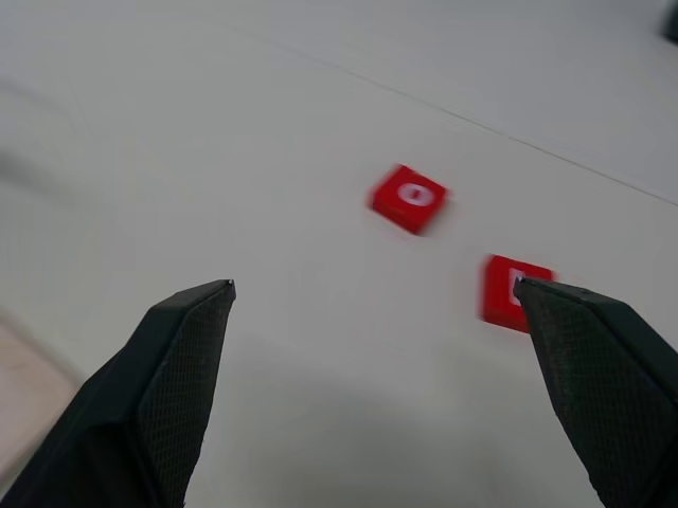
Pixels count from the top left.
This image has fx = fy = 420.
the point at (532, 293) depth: 98 mm
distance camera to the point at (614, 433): 69 mm
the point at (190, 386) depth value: 74 mm
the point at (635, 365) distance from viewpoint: 64 mm
